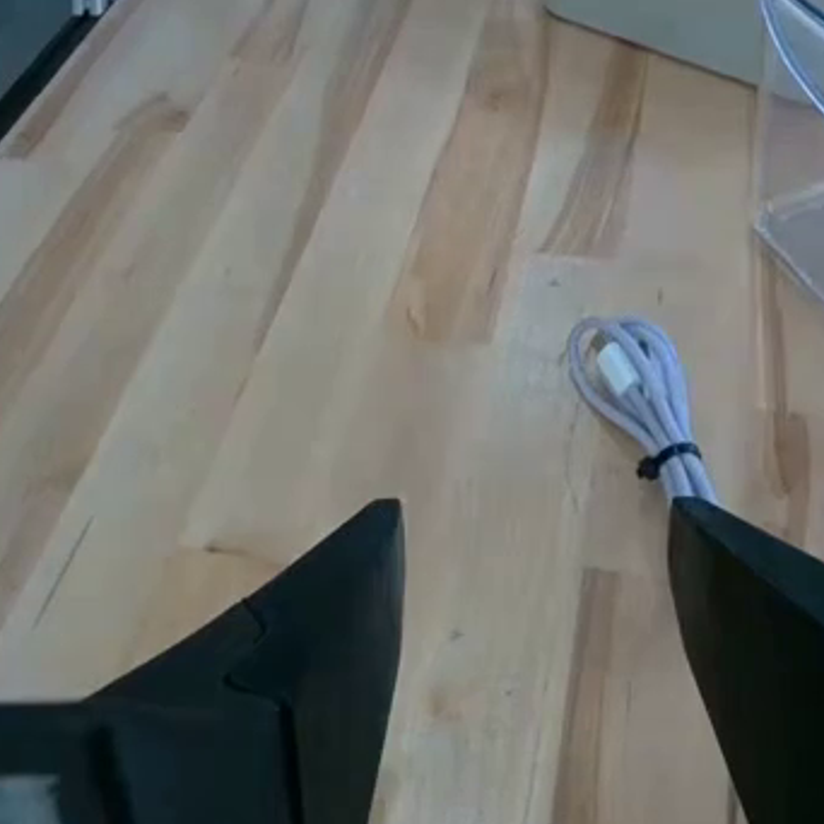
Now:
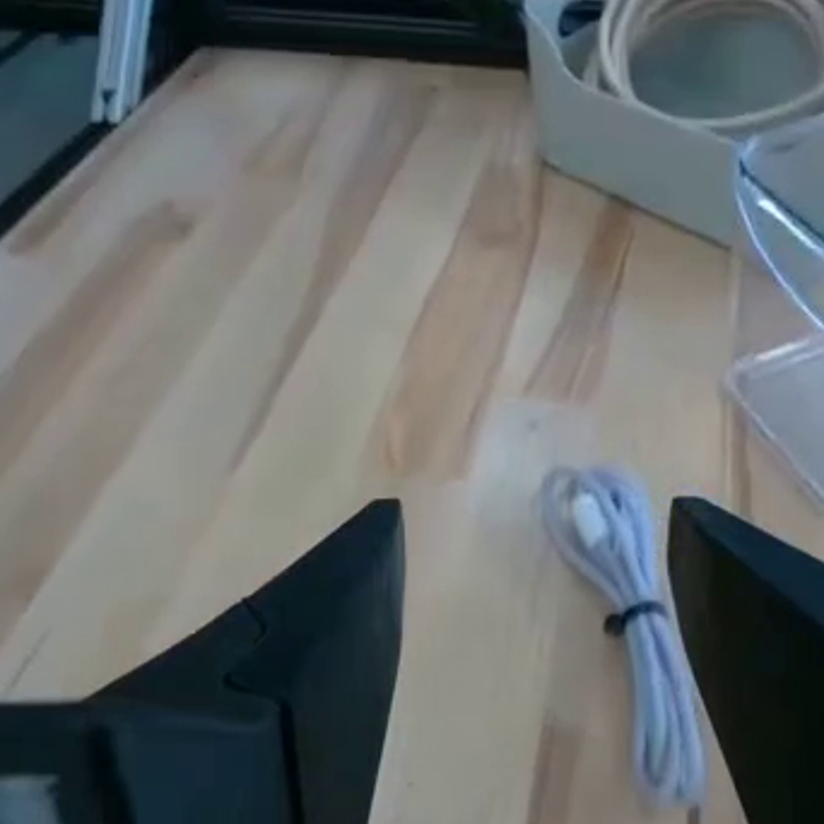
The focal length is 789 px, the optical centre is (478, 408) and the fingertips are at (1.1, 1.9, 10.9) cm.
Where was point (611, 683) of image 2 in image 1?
[649, 523]
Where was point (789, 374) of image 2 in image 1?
out of view
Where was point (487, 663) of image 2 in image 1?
[523, 517]
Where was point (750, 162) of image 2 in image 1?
out of view
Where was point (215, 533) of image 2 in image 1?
[243, 416]
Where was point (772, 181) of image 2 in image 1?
out of view
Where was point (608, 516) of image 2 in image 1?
[636, 363]
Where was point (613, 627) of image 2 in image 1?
[647, 470]
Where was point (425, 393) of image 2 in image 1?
[441, 262]
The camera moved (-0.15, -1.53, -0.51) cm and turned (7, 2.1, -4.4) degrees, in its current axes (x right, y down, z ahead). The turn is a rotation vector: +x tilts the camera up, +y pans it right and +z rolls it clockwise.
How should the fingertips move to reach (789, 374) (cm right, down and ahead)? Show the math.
In image 1: out of view, so can't triangulate
Depth ≈ 32.1 cm
Right of the camera = (x − centre x) × depth / focal length = (789 − 478) × 32.1 / 789 = 12.7 cm
Down from the camera = (y − centre y) × depth / focal length = (374 − 408) × 32.1 / 789 = -1.4 cm
Offset = (right, down, depth) − fingertips = (12.7, -1.4, 32.1) − (1.1, 1.9, 10.9) = (11.6, -3.3, 21.2) cm
Between the fingers? no
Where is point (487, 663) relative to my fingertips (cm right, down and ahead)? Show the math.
In image 1: (523, 517)
Lens distortion: small
Without the rotation = (523, 517) rotated by (-7, -2.1, 4.4) degrees = (482, 619)
Disparity in y = 619 − 663 = -44 px
Pixels from centre = 619 − 408 = 211 px
Depth = (focal length × move down − pixels from centre × move ahead) / disparity = (789 × (-1.53) − 211 × (-0.51)) / (-44) = (-1207.17 − (-107.61)) / (-44) = -1099.56 / (-44) = 25.0 cm
Right of the camera = (x − centre x) × depth / focal length = (487 − 478) × 25.0 / 789 = 0.3 cm
Down from the camera = (y − centre y) × depth / focal length = (663 − 408) × 25.0 / 789 = 8.1 cm
Offset = (right, down, depth) − fingertips = (0.3, 8.1, 25.0) − (1.1, 1.9, 10.9) = (-0.8, 6.2, 14.1) cm
Between the fingers? no
